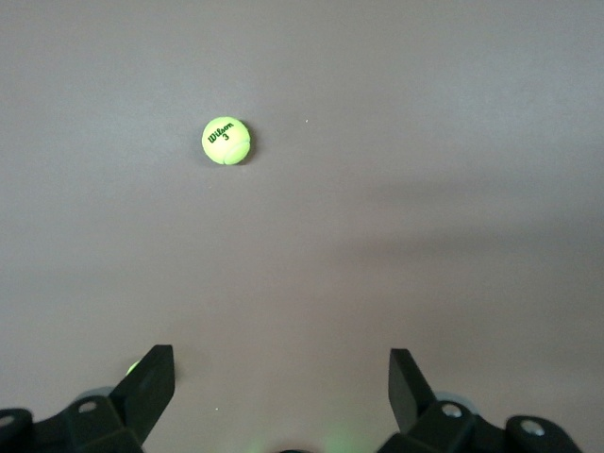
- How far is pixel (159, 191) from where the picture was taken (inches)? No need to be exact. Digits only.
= 23
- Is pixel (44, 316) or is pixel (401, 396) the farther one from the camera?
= pixel (44, 316)
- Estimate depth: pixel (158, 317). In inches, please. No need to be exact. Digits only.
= 25
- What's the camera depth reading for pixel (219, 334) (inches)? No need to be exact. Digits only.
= 25
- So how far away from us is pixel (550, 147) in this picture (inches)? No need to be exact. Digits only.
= 22
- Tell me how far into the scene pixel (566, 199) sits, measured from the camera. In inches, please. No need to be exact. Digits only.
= 23
